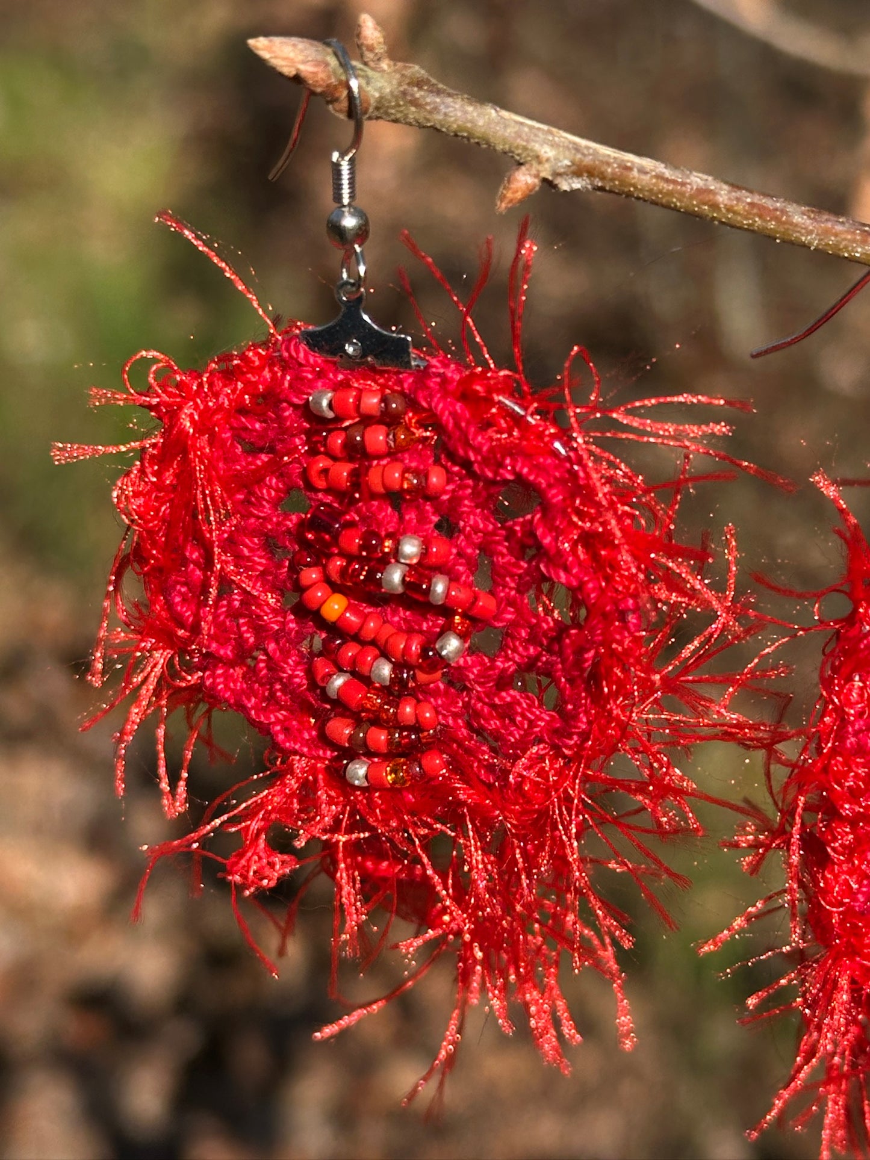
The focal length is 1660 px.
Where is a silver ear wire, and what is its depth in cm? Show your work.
Position in the image: (353, 257)
Edges: (330, 40), (362, 362)
Size in pixels = √((362 − 330)² + (362 − 40)²) = 324 px
Actual size ≈ 2.0 cm
Distance from the camera = focal length × actual size / size in pixels = 1660 × 2.0 / 324 = 10.2 cm
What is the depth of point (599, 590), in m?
0.098
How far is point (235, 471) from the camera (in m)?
0.106
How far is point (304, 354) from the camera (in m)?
0.102
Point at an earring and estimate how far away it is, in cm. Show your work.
Position in the image: (429, 635)
Edges: (170, 221), (624, 1041)
Size in pixels = √((624 − 170)² + (1041 − 221)²) = 937 px
Actual size ≈ 5.9 cm
Distance from the camera = focal length × actual size / size in pixels = 1660 × 5.9 / 937 = 10.5 cm
